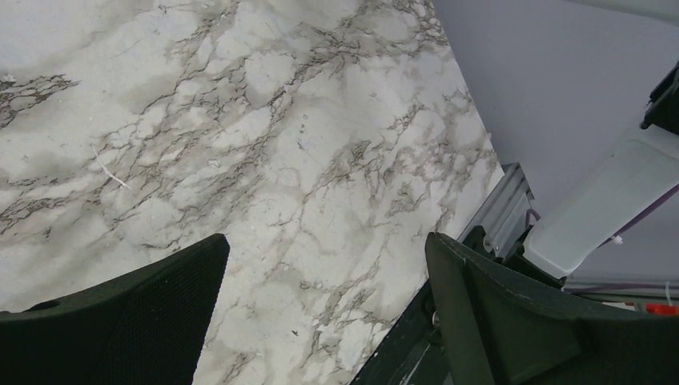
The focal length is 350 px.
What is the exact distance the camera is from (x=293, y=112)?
38.5 cm

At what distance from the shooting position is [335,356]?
1.228 feet

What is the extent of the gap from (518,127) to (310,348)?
1.835ft

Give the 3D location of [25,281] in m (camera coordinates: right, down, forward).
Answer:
(-0.211, 0.056, 0.229)

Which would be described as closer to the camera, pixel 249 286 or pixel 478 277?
pixel 478 277

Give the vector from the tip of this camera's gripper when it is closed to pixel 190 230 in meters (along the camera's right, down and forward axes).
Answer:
(-0.124, 0.011, 0.151)

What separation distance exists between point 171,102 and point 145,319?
26.6 cm

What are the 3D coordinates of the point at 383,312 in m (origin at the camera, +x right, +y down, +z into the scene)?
(0.051, 0.142, 0.428)

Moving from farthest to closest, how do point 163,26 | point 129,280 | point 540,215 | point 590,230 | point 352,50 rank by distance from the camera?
point 540,215 → point 352,50 → point 590,230 → point 163,26 → point 129,280

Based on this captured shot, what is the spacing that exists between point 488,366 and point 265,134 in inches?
12.32

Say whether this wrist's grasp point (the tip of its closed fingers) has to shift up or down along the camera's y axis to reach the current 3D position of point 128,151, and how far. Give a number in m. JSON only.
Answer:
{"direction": "up", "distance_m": 0.055}

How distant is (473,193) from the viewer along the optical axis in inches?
23.45

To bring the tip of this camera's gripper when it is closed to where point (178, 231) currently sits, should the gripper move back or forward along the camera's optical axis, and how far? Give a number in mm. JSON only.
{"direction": "forward", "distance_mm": 144}

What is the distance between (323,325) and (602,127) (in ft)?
1.842

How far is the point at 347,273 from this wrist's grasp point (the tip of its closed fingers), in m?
0.261

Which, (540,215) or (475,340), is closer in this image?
(475,340)

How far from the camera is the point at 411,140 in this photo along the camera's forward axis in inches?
20.05

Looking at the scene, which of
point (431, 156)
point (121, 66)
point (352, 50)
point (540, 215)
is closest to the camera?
point (121, 66)

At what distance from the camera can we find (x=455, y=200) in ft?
1.830

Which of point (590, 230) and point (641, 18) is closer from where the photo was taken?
point (590, 230)

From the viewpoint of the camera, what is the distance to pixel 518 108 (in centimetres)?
64.3

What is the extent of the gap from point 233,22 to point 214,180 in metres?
0.167

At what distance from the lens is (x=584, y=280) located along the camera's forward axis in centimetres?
72.3

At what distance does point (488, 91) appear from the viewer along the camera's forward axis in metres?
0.656

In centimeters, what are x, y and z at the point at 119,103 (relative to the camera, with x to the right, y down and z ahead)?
(-18.0, -7.5, 27.8)

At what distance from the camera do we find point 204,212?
1.014 feet

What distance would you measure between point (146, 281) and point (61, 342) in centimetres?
3.0
